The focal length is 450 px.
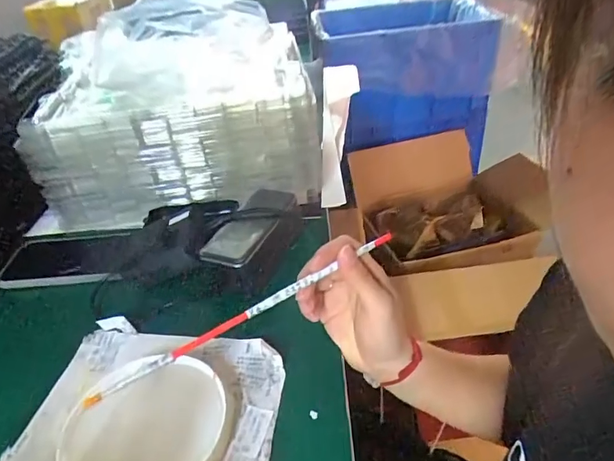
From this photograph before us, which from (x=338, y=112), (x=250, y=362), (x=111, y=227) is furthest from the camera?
(x=338, y=112)

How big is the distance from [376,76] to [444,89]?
0.29m

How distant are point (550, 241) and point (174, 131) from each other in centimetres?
95.6

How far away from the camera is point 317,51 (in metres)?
1.23

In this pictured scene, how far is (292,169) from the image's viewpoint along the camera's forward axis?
0.57 metres

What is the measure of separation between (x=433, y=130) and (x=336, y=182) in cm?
96.0

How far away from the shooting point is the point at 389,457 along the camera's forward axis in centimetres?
61.9

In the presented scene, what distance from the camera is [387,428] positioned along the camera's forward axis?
0.63m

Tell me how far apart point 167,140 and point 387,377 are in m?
0.35

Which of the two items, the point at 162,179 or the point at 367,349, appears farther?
the point at 162,179

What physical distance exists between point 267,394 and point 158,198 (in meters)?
0.30

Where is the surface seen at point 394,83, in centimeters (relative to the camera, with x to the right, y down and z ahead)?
(25.5, -42.6, 129.5)

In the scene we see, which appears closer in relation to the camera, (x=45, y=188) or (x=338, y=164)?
(x=45, y=188)

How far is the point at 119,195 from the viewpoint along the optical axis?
551 mm

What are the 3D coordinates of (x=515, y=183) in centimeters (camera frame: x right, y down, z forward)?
(58.9, -13.4, 126.4)

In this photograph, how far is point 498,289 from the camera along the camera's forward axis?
3.558ft

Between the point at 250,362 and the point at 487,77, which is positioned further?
the point at 487,77

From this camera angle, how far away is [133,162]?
0.52 metres

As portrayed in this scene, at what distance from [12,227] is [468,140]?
139.4cm

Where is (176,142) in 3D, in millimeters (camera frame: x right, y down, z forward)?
(-150, -101, 511)

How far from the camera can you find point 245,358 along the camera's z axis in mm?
389

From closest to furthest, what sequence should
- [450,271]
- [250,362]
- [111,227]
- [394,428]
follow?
[250,362]
[111,227]
[394,428]
[450,271]

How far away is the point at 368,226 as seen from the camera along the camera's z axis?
1323mm
